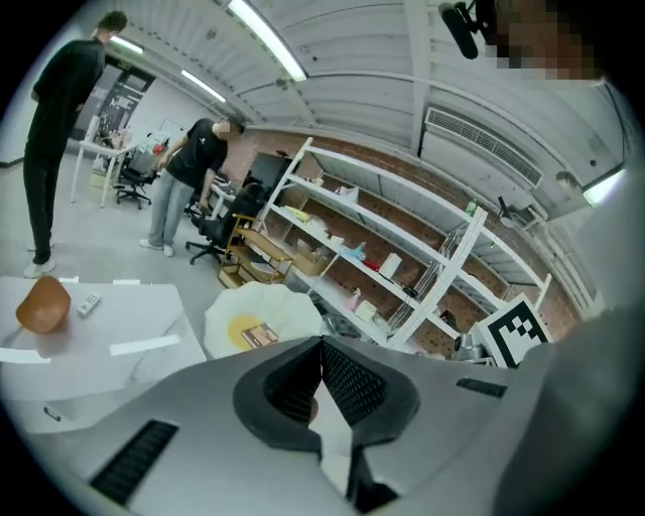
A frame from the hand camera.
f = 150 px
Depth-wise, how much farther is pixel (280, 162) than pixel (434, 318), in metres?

~0.95 meters

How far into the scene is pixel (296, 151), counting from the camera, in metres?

~2.48 meters

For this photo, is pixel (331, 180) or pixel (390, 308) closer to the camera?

pixel (390, 308)

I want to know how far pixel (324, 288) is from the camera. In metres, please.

~1.49 meters

